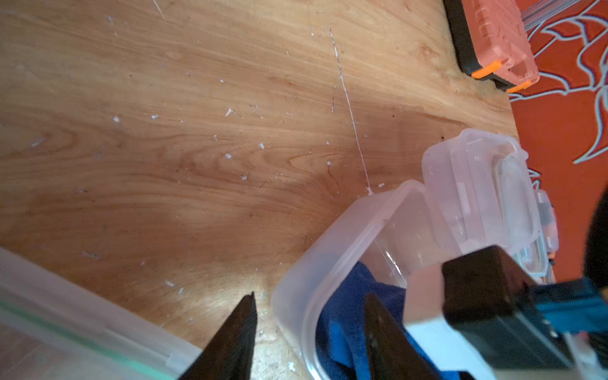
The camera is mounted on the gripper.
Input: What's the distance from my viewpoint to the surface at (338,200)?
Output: Close to 19.8cm.
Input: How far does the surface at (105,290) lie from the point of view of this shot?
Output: Its depth is about 10.9cm.
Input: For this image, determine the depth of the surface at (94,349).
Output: It's 10.3cm away.
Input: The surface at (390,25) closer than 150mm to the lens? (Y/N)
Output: N.
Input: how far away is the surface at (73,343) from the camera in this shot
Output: Roughly 10.0cm.
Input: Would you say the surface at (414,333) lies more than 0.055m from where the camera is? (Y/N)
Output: Y.
